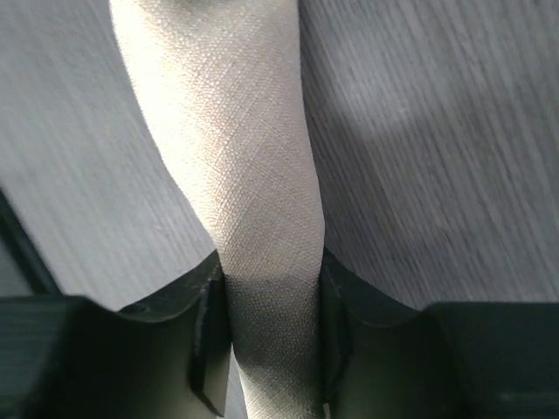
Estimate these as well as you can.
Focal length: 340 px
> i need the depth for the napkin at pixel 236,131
95 millimeters
